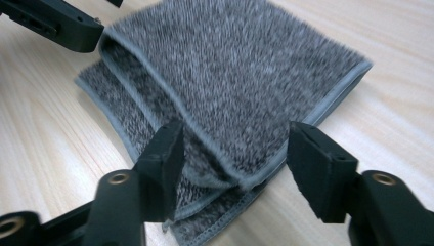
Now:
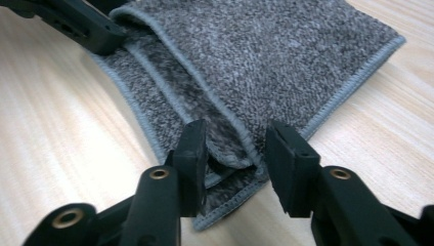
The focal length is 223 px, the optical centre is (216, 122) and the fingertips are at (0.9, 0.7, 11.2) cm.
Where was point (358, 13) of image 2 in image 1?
[328, 40]
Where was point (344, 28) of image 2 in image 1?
[315, 54]
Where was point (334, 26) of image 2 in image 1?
[305, 52]
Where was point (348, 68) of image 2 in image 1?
[320, 90]
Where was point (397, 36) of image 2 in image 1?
[363, 60]
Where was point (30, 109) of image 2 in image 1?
[21, 150]
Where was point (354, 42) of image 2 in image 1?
[324, 67]
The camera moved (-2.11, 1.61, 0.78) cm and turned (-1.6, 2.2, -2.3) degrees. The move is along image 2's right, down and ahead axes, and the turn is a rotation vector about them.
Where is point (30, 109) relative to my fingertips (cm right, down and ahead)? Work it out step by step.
Match in image 1: (21, 150)
Lens distortion: small
With the camera's turn undone = (21, 150) rotated by (1.6, -2.2, 2.3) degrees = (5, 136)
Parallax in y = 136 − 109 = 27 px
Pixels from centre = 136 − 122 = 14 px
Depth = (focal length × move down − pixels from centre × move ahead) ÷ parallax = (223 × 1.61 − 14 × 0.78) ÷ 27 = (359.03 − 10.92) ÷ 27 = 348.11 ÷ 27 = 12.9 cm
Right of the camera = (x − centre x) × depth ÷ focal length = (30 − 216) × 12.9 ÷ 223 = -10.8 cm
Down from the camera = (y − centre y) × depth ÷ focal length = (109 − 122) × 12.9 ÷ 223 = -0.8 cm
Offset = (right, down, depth) − fingertips = (-10.8, -0.8, 12.9) − (0.9, 0.7, 11.2) = (-11.7, -1.5, 1.7) cm
Between the fingers? no
